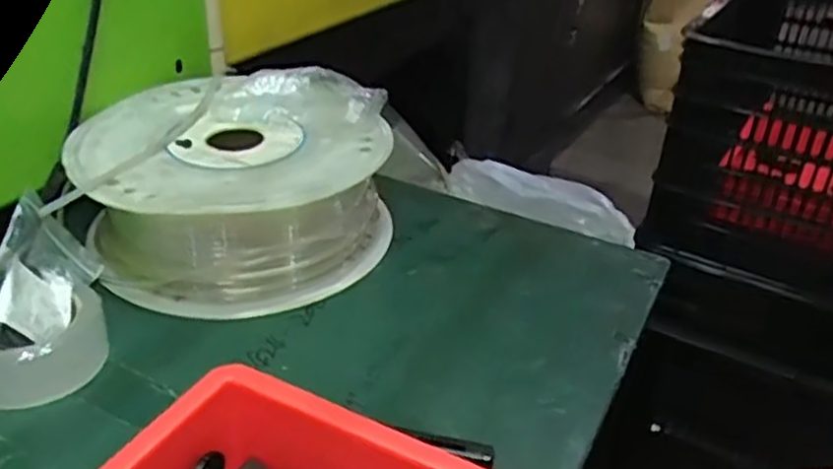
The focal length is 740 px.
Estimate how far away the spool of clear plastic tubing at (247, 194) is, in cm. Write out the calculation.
Endpoints: (61, 150), (391, 150)
True size ≈ 33.9 cm
Size in pixels = 391 − 61 = 330 px
Depth = focal length × true size ÷ size in pixels = 740 × 33.9 ÷ 330 = 76.0 cm
